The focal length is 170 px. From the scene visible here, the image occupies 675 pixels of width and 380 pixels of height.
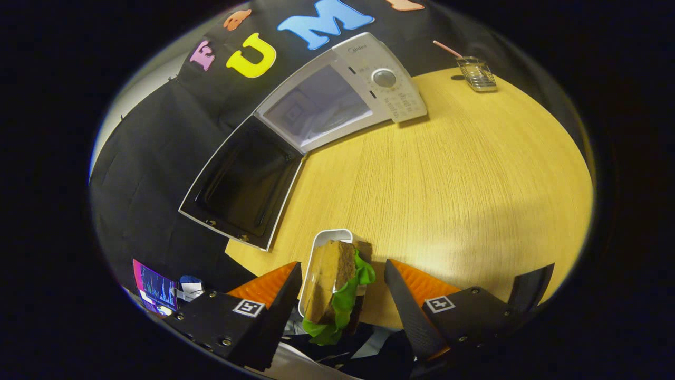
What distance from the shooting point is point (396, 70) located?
0.21 metres

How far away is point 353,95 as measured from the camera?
0.32 meters

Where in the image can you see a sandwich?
[338, 285]

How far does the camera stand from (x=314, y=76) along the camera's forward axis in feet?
0.90

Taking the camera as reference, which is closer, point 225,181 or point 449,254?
point 449,254

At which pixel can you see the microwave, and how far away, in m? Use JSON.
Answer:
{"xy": [364, 84], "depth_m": 0.257}

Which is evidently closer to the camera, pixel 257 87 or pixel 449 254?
pixel 449 254

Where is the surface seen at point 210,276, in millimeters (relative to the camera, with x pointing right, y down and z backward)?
(-856, 596, -752)

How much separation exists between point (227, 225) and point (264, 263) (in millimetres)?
174

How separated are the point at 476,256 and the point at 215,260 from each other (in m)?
1.24

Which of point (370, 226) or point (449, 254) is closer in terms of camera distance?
point (449, 254)

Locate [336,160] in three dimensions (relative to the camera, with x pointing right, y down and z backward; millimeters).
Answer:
(-16, -103, -421)

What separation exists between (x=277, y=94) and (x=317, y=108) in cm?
11.2

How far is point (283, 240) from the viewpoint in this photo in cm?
40.1

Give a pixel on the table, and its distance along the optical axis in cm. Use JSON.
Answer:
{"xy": [475, 173], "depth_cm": 19.5}

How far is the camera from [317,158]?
49.0cm

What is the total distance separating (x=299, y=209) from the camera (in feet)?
1.40

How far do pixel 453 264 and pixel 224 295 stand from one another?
22.3 centimetres

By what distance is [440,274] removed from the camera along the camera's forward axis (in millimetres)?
163

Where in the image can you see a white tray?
(321, 247)

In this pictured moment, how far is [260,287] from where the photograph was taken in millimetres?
92
